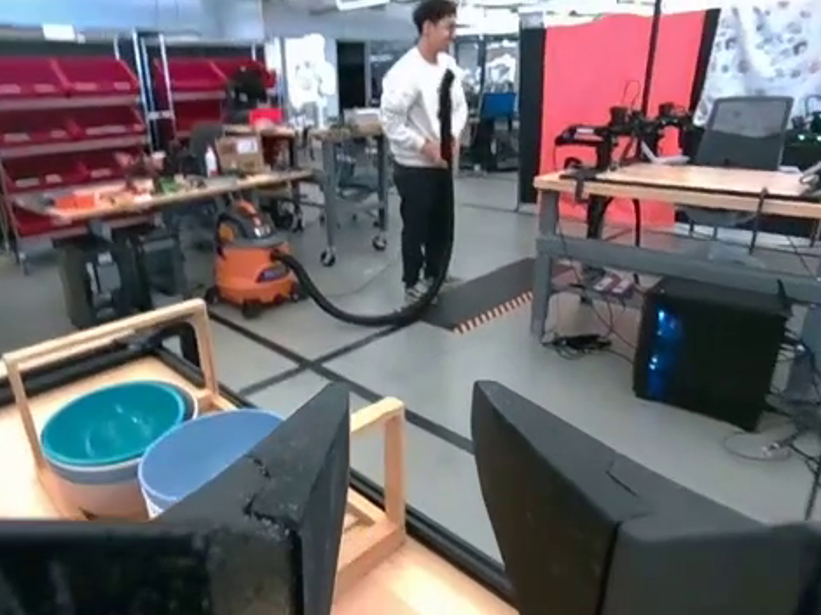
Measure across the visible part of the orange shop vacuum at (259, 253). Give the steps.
Actual size ~ 65.1 cm
Endpoints: (250, 317), (266, 216)
Size in pixels = sqrt((266 - 250)**2 + (317 - 216)**2) = 102 px
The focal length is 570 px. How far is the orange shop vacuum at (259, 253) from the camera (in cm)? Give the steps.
Distance = focal length * actual size / size in pixels = 570 * 65.1 / 102 = 363.8 cm
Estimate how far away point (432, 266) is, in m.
3.241
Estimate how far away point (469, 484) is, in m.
1.883
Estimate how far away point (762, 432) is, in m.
2.082
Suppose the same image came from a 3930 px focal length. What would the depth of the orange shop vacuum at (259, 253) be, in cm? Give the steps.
Distance = focal length * actual size / size in pixels = 3930 * 65.1 / 102 = 2508.3 cm
